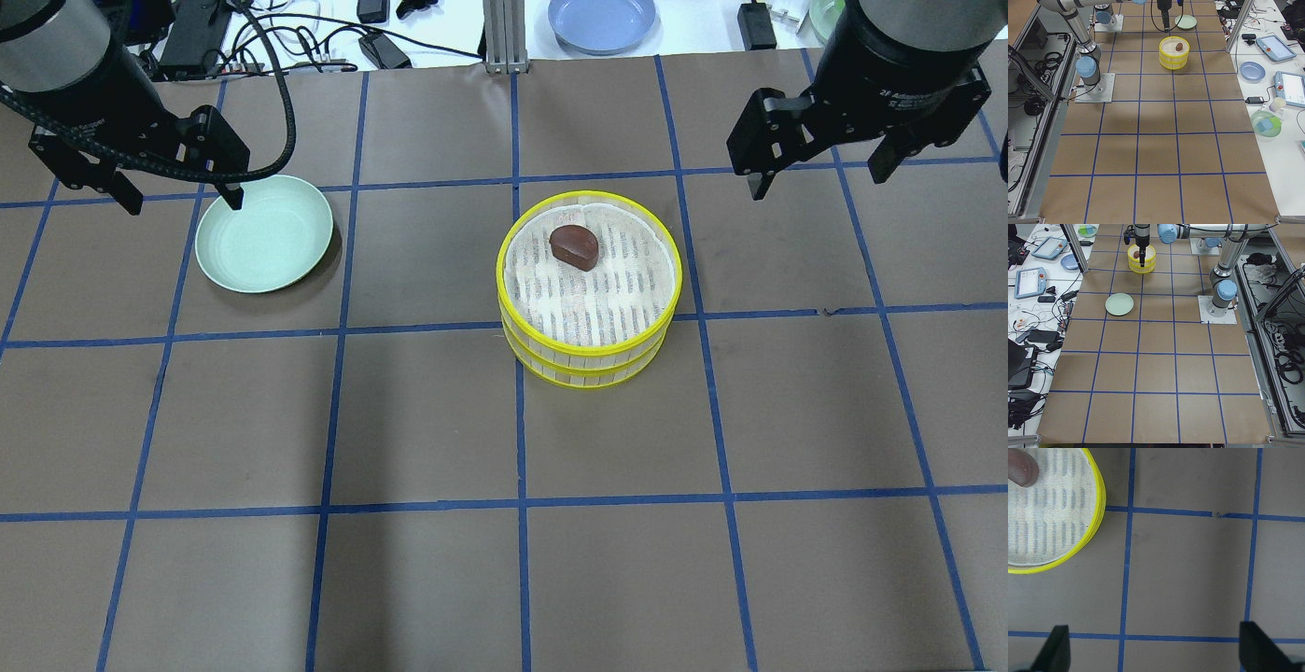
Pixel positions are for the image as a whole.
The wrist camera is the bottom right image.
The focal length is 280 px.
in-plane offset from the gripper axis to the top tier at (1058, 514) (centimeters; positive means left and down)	12, -5
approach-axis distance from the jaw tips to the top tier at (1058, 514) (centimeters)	26
